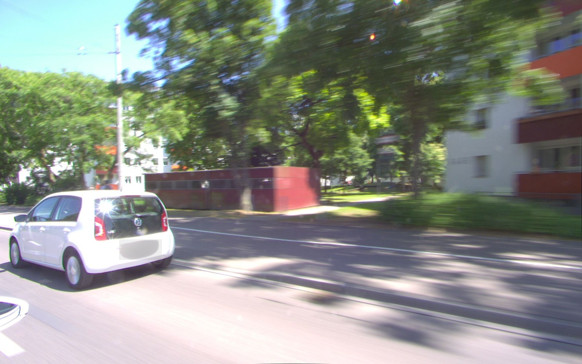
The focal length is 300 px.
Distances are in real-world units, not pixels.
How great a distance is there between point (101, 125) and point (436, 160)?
102ft

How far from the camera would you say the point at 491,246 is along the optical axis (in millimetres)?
6402

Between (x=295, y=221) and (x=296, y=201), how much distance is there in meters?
5.79

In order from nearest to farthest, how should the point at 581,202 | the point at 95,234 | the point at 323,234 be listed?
the point at 95,234 < the point at 323,234 < the point at 581,202

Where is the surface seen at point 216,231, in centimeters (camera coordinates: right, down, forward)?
(-230, 131, 919)

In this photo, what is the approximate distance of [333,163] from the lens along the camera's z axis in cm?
3482

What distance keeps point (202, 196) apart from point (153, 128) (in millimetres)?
6617

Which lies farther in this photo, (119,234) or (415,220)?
(415,220)

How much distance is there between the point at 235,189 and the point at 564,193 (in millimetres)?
15716

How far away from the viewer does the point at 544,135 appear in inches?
558

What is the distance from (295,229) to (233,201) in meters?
7.92

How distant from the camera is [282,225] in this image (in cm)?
978

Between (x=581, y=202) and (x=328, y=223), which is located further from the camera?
(x=581, y=202)

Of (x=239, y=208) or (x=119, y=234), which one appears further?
(x=239, y=208)

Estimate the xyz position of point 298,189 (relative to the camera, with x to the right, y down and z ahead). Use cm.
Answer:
(41, 11, 1678)

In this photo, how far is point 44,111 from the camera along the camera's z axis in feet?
67.1

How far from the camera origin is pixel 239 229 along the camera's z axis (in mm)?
9414

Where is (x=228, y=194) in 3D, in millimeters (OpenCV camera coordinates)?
(-3537, 383, 16628)

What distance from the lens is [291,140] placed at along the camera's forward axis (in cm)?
2939

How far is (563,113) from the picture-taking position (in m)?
13.3

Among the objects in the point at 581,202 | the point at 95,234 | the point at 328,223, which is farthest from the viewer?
the point at 581,202

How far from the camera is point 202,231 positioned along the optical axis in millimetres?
9247

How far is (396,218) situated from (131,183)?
149 feet
